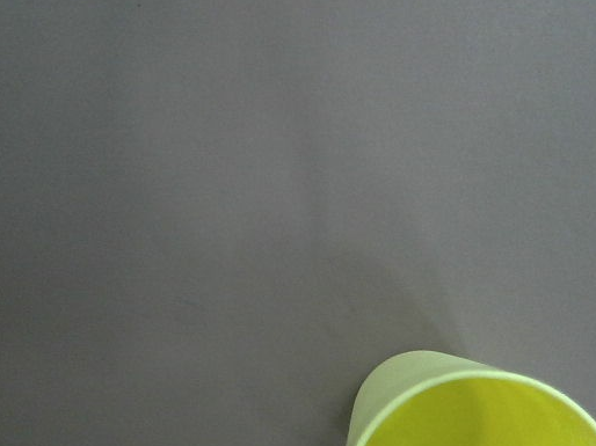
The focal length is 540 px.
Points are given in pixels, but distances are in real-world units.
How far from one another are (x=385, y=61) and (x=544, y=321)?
12.7cm

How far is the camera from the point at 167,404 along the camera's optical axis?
0.738ft

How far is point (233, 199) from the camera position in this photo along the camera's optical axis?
0.751 ft

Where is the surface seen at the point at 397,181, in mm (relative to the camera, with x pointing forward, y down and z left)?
(228, -18, -42)

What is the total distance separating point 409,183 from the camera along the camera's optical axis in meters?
0.228

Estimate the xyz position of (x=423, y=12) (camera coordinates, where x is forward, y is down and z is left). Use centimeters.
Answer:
(23.1, -9.1, -5.4)

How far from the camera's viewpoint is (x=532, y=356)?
223 mm

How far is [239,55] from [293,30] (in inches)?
1.01

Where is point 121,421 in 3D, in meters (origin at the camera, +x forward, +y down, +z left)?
(0.225, 0.083, 0.074)

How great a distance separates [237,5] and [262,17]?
1.3 cm

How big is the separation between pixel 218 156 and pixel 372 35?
84mm

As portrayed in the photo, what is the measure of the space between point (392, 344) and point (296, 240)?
59 mm

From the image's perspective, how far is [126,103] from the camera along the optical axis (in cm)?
23.1

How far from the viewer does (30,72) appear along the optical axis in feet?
0.764

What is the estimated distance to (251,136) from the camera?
0.230 m

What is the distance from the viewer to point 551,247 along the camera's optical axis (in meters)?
0.225

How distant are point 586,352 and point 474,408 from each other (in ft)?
0.180

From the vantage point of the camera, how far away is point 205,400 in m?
0.225
